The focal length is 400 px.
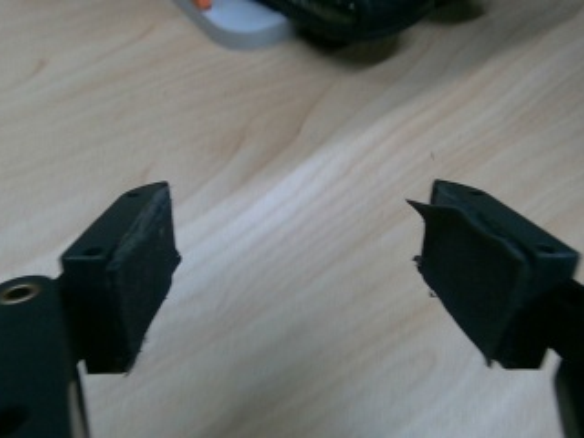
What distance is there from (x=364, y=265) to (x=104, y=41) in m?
0.190

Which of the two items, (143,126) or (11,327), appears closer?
(11,327)

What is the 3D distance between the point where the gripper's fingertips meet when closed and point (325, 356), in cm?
6.6

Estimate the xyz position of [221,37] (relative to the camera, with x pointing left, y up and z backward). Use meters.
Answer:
(0.040, 0.103, -0.223)

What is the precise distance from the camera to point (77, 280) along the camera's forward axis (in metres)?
0.067

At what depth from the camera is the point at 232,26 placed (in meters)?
0.220

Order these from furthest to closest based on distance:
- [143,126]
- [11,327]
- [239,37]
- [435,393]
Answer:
[239,37], [143,126], [435,393], [11,327]

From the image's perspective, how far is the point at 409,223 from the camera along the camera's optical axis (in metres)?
0.177

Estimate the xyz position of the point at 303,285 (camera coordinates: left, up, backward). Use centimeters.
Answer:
(-0.4, -2.6, -15.6)

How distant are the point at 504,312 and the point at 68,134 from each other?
190mm

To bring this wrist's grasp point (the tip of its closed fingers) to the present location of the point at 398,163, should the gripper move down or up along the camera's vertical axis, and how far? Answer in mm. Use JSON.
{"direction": "up", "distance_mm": 22}

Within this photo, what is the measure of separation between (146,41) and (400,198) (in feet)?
0.548

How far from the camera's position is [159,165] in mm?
179

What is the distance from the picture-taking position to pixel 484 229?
8.2 centimetres

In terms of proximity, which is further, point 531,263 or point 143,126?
point 143,126

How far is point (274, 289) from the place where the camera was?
154mm

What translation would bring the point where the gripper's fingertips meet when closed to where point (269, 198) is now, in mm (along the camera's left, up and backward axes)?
(10, 5, -68)

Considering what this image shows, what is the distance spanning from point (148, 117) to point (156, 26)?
0.246 feet

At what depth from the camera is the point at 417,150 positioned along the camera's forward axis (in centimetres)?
20.0

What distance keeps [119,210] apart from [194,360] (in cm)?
7.3

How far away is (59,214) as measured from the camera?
161 millimetres

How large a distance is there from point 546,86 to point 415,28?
85mm

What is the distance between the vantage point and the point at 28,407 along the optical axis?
46mm

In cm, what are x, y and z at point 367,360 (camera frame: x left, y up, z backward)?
(-2.7, -5.1, -14.4)

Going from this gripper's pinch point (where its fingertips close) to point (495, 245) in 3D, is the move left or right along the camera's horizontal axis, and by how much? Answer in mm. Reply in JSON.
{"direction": "right", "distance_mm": 39}

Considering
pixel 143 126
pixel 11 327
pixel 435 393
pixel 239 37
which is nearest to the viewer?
pixel 11 327

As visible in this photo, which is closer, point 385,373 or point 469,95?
point 385,373
